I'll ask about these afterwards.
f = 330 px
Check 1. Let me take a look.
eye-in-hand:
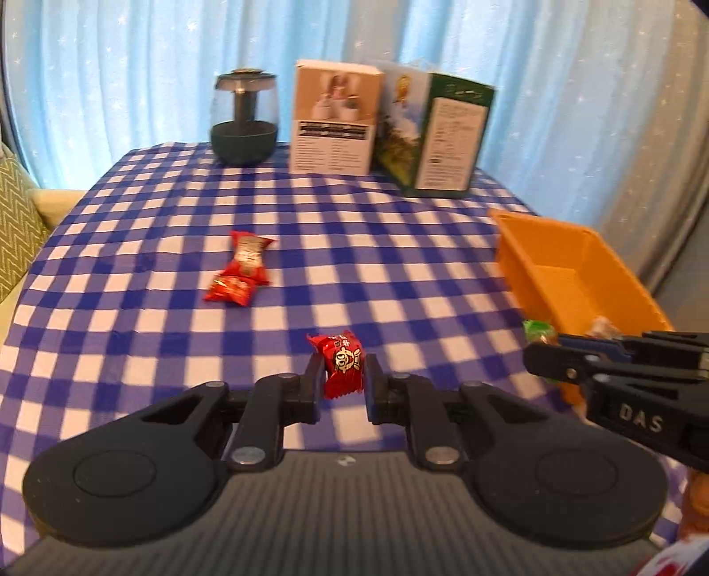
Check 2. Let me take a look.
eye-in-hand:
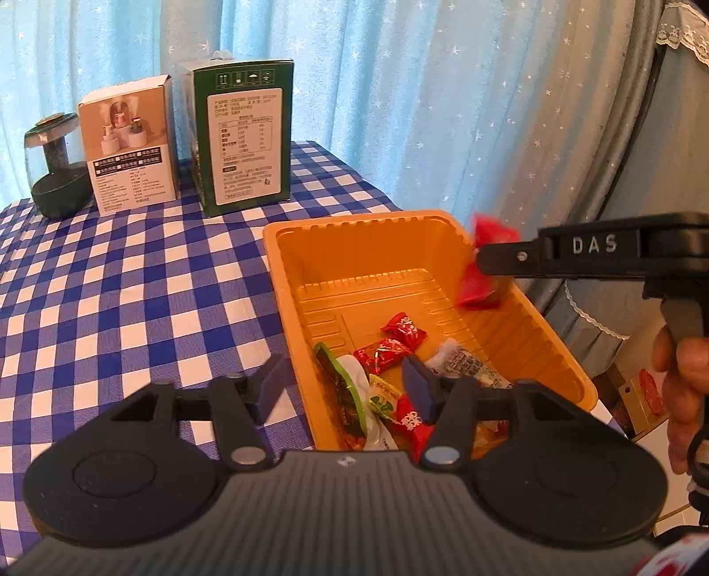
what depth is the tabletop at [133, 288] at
30.8 cm
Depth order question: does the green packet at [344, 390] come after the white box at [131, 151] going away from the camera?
no
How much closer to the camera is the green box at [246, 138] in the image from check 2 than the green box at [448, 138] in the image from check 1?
7.7 cm
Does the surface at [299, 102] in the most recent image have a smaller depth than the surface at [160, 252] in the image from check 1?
no
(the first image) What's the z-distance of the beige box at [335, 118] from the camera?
47.9 cm
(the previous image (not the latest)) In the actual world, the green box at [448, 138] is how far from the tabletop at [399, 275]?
24.9 cm
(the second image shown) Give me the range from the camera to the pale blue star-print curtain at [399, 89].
67.4 cm
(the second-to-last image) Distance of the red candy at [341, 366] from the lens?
14.6 cm
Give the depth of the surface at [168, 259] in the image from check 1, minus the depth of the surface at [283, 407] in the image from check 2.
8.1 cm
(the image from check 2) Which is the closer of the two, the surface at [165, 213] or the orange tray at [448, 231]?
the orange tray at [448, 231]
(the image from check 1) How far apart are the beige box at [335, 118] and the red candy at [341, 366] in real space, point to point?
44.5 cm
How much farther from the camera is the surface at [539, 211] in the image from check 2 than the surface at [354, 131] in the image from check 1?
48.6 cm
